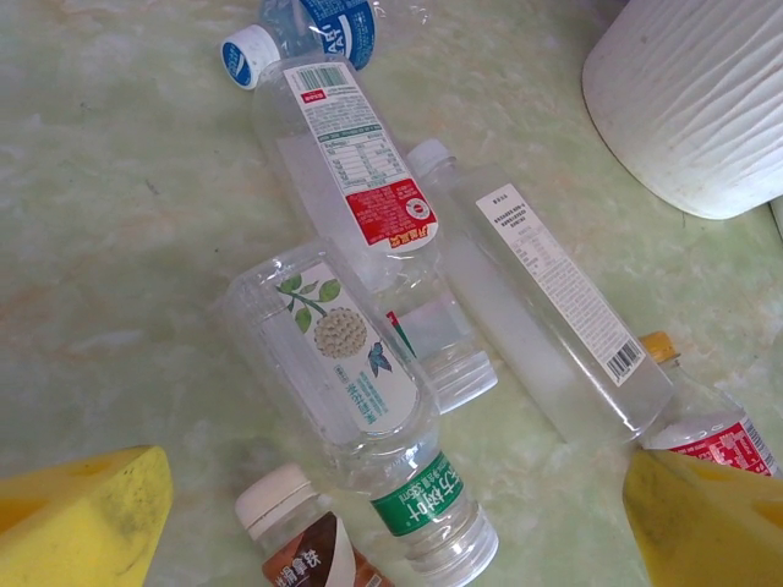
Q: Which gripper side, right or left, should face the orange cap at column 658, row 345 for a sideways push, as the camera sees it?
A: Right.
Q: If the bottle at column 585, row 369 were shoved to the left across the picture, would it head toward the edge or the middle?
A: The middle.
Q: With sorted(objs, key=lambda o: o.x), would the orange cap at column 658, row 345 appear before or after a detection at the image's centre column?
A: After.
